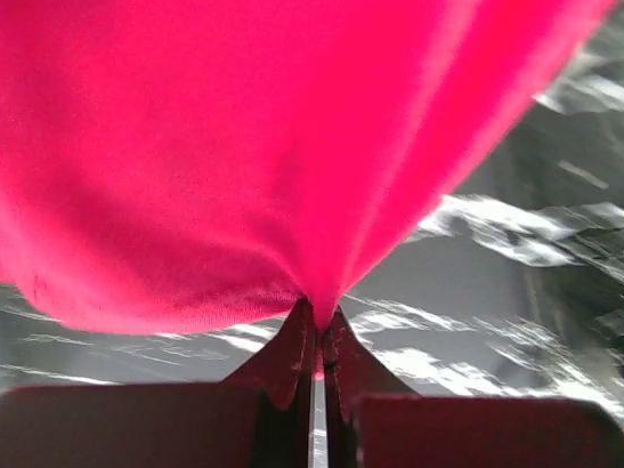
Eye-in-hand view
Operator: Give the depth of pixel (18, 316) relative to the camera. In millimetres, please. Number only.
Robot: 189
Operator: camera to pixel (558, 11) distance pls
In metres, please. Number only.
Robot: 0.072
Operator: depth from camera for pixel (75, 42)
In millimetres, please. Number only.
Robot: 88
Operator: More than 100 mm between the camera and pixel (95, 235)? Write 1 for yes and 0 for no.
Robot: 1
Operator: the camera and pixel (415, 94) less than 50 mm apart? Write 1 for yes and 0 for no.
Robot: 0
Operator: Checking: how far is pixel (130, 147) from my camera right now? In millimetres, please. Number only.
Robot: 107
